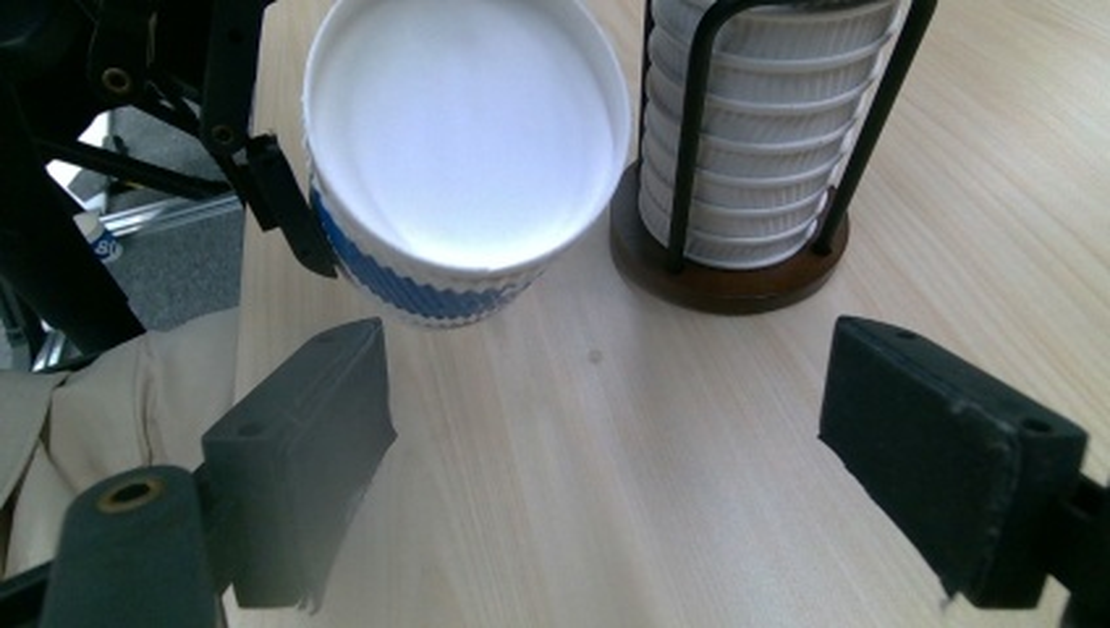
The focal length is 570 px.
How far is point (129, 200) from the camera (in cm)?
135.9
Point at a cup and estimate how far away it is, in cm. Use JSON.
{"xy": [467, 116], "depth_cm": 9.5}
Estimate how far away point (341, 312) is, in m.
0.26
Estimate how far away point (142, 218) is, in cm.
131.5
